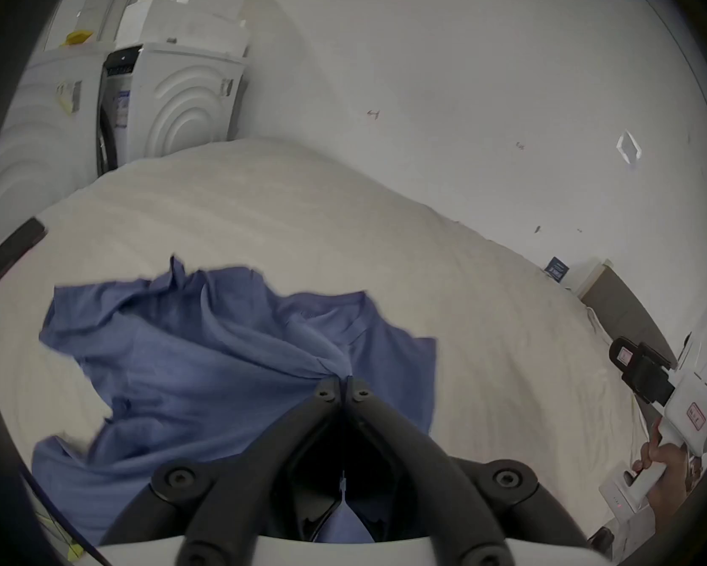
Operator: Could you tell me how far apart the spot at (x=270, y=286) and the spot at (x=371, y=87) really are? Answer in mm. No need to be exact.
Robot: 966 millimetres.
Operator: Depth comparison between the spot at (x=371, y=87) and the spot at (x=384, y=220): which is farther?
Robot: The spot at (x=371, y=87).
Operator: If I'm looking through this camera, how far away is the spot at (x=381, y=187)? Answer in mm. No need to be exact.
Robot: 899 millimetres.
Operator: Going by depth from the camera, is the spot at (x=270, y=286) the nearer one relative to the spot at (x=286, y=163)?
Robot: Yes.
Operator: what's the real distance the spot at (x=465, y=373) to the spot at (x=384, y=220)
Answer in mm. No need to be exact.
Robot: 428 millimetres.
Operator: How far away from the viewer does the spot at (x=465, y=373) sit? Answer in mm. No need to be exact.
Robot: 326 millimetres.
